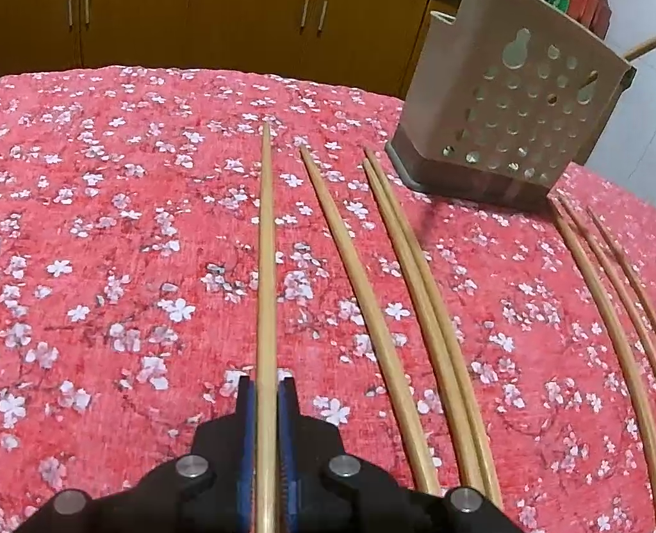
**Question:** What depth would a depth sensor at the camera report for point column 461, row 471?
[a] 12 cm
[b] 6 cm
**Answer:** a

**Question:** What depth would a depth sensor at the camera report for point column 298, row 243?
[a] 32 cm
[b] 97 cm
[c] 18 cm
[d] 55 cm
**Answer:** c

**Question:** What depth would a depth sensor at the camera report for point column 592, row 168?
[a] 377 cm
[b] 172 cm
[c] 36 cm
[d] 78 cm
**Answer:** b

**Question:** What depth would a depth sensor at the camera report for point column 57, row 59?
[a] 98 cm
[b] 54 cm
**Answer:** a

**Question:** What depth would a depth sensor at the camera report for point column 467, row 8?
[a] 4 cm
[b] 10 cm
[c] 6 cm
[d] 17 cm
**Answer:** d

